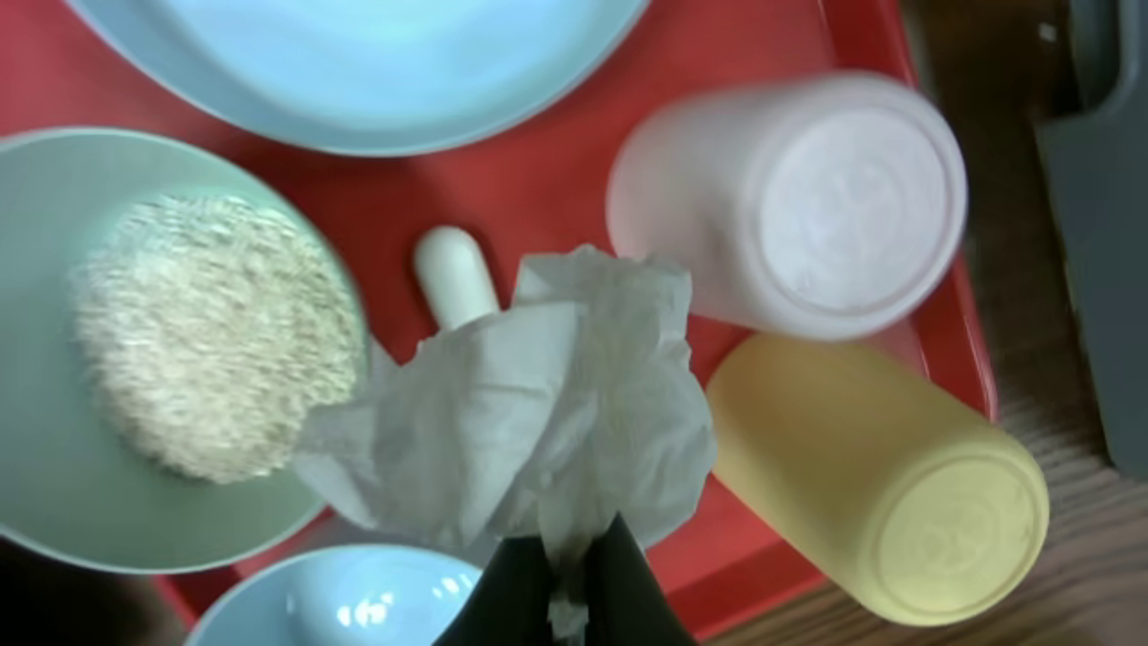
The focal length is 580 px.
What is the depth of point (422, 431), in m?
0.085
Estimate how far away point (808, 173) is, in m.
0.119
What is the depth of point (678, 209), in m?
0.143
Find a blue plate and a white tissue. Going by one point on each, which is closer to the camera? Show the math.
Blue plate: pixel (352, 78), depth ≈ 17.8 cm
White tissue: pixel (535, 429), depth ≈ 8.4 cm
Depths: 8.4 < 17.8
Closer: white tissue
